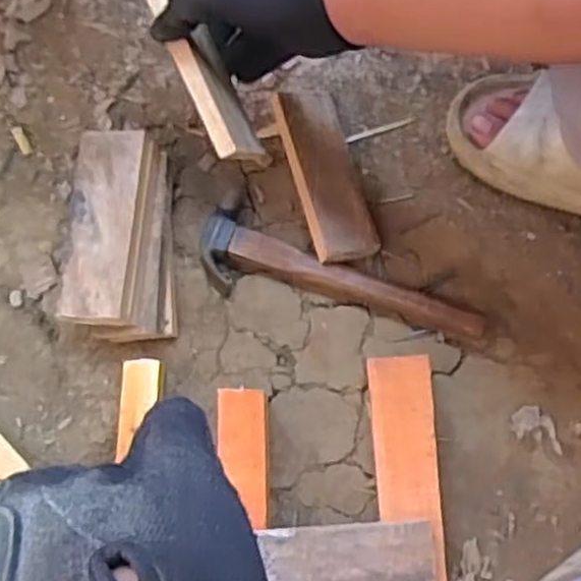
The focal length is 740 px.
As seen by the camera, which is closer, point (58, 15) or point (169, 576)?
point (169, 576)

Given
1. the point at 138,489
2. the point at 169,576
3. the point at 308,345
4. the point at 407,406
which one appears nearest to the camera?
the point at 169,576

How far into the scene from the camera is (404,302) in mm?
687

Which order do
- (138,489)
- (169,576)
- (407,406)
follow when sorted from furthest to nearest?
(407,406)
(138,489)
(169,576)

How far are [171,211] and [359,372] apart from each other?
24.4 cm

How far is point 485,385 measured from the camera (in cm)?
68.1

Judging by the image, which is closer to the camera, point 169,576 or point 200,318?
point 169,576

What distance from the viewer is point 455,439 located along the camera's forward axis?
660 millimetres

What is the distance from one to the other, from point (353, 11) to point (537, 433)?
40.2cm

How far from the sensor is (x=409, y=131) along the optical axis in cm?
75.5

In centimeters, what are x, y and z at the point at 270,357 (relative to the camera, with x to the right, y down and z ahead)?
(-1.9, 6.4, 69.9)

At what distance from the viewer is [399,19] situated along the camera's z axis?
18.50 inches

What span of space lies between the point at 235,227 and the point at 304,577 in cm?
32.4

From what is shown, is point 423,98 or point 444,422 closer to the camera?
point 444,422

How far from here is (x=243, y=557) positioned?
17.5cm

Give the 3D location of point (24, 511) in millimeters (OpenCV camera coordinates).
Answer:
(-69, 58, 195)

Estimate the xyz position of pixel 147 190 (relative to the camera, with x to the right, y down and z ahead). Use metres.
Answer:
(-0.130, -0.090, 0.696)

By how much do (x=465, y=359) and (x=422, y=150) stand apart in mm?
218

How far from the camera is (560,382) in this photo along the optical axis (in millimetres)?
678

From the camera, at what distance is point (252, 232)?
2.327 feet

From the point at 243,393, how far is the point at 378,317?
152 mm

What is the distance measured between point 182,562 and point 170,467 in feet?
0.12

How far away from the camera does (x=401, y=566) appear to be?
580 millimetres
